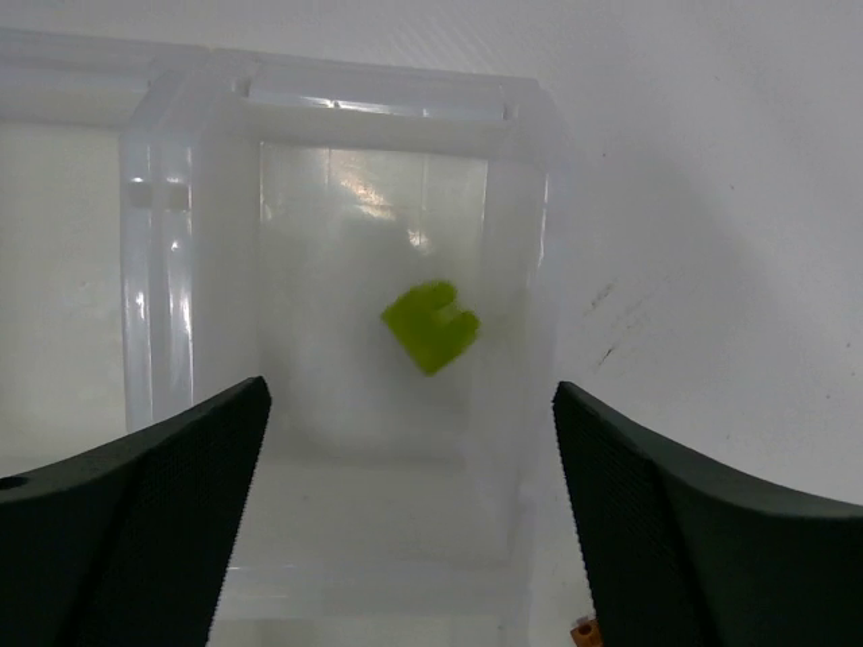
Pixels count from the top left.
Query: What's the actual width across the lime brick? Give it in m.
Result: 0.032
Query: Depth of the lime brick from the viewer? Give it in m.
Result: 0.240
